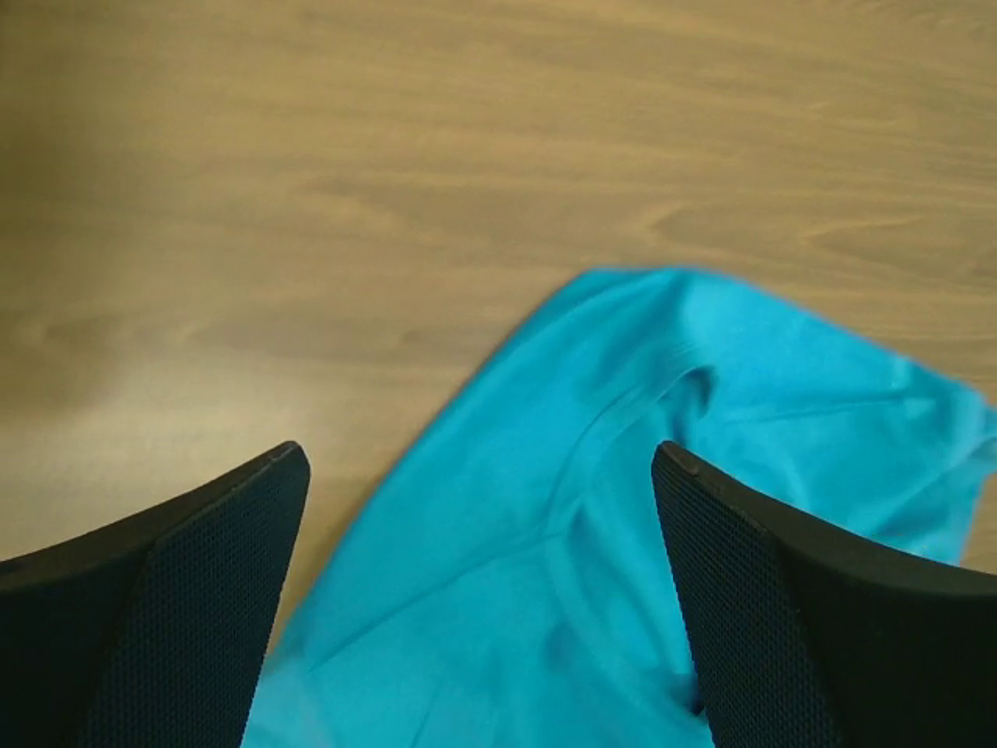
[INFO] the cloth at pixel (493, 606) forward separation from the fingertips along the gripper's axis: 2.2 cm
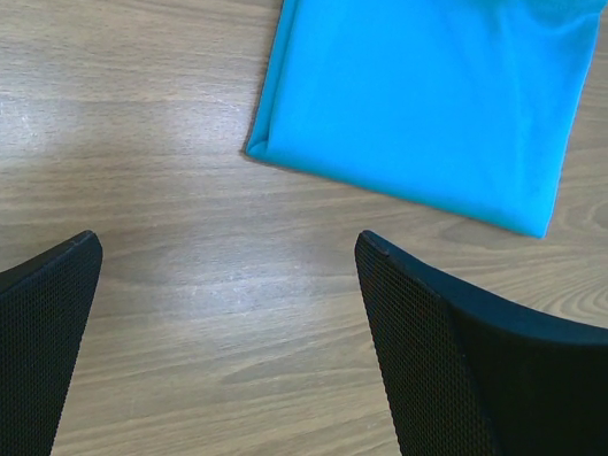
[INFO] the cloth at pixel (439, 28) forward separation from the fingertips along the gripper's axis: 16.3 cm
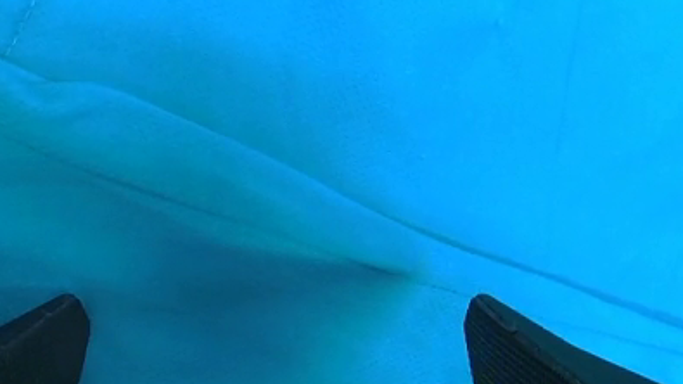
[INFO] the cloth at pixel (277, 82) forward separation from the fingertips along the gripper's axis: 4.3 cm
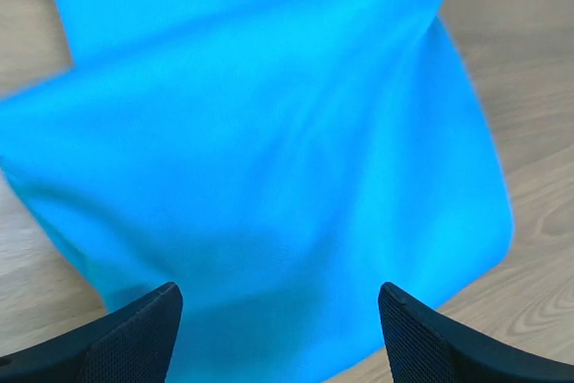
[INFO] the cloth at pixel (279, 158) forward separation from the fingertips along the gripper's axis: 6.5 cm
